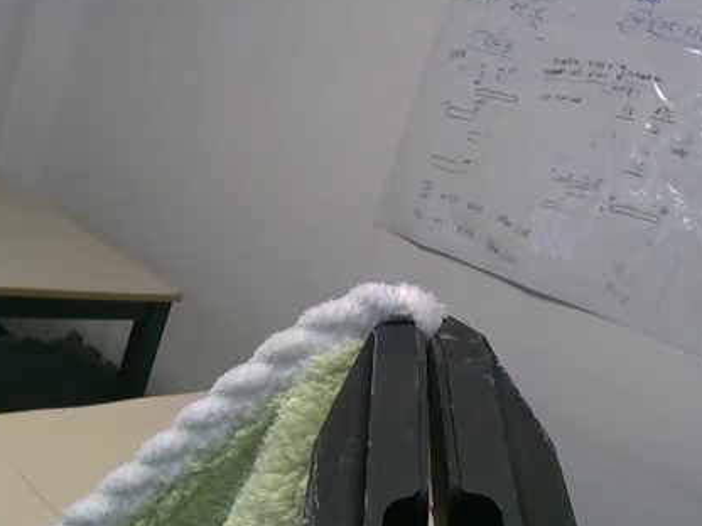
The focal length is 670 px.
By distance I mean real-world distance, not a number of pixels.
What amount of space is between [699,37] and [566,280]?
49.1 centimetres

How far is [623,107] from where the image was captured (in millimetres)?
1236

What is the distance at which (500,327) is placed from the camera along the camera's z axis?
134.2 cm

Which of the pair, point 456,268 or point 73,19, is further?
point 73,19

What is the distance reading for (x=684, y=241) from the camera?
116.8 centimetres

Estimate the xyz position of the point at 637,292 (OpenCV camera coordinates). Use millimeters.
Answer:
(523, 55, 1206)

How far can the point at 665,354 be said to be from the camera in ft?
3.861

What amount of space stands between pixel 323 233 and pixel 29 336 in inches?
40.80

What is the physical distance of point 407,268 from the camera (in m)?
1.460

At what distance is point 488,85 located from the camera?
1.384 metres

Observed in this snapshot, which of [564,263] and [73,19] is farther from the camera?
[73,19]

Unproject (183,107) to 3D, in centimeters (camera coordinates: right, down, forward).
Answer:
(-46.4, -43.1, 184.7)

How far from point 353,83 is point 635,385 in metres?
0.896

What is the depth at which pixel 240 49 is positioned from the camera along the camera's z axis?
68.77 inches

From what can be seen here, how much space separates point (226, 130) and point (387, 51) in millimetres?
496

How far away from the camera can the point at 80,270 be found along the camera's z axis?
4.194 feet

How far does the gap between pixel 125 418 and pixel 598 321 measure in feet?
2.804

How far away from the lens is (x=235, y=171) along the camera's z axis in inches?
68.50

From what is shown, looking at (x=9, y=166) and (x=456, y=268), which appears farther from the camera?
(x=9, y=166)

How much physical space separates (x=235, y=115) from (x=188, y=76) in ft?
0.718

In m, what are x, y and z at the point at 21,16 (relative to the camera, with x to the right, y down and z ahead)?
(-1.033, -0.774, 2.076)
